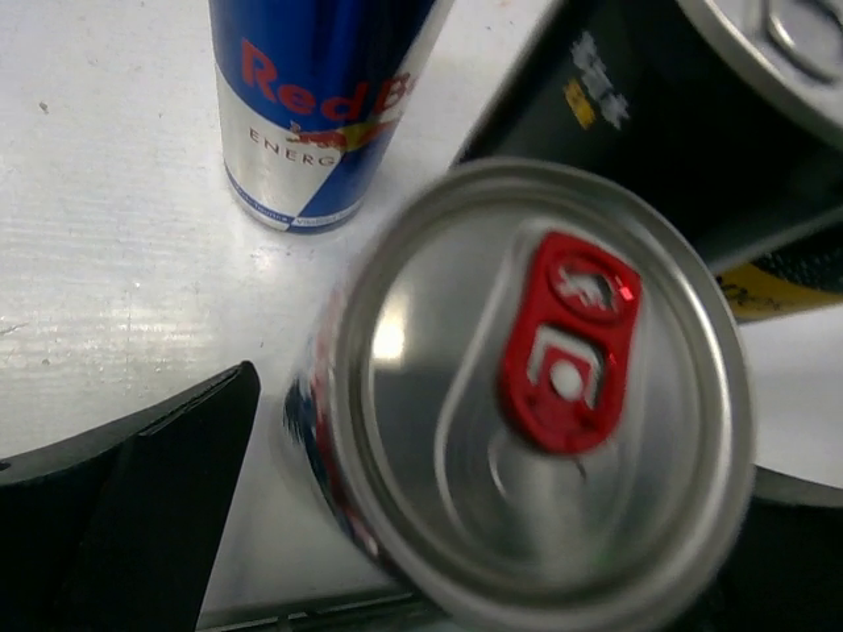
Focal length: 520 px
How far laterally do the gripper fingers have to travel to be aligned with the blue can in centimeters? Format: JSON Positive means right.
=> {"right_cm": -1.6}
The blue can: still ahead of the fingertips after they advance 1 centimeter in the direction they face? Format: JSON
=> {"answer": true}
